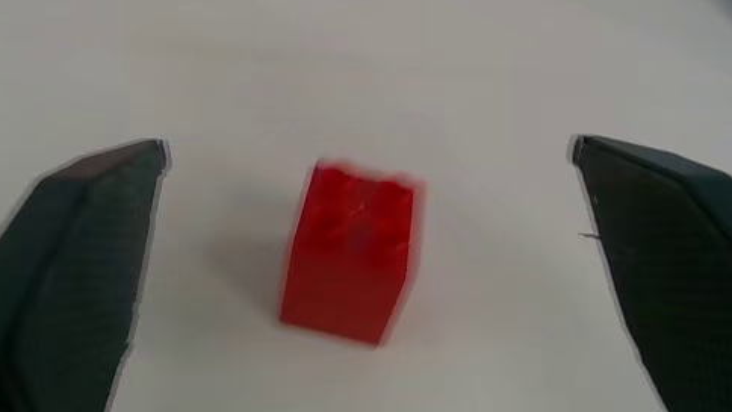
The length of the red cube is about 1.7 inches.
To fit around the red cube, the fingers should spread 1.2 inches.
